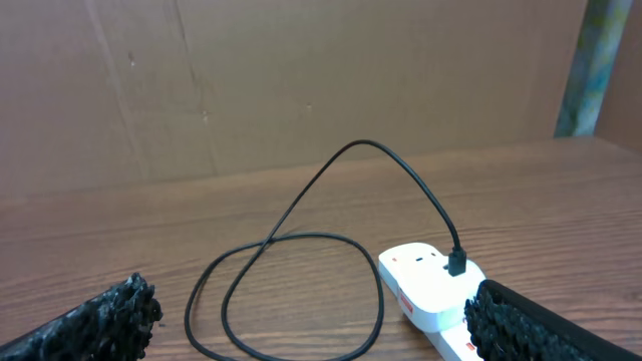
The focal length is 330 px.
1. Sideways move to line up with the white adapter seen at <431, 292>, please. (in centimetres) Roughly is fine.
right by 9 centimetres
2. Report the distance the white adapter seen at <431, 292> lies ahead of the fingertips along the gripper's heading. (in centimetres) Roughly is fine.
13 centimetres
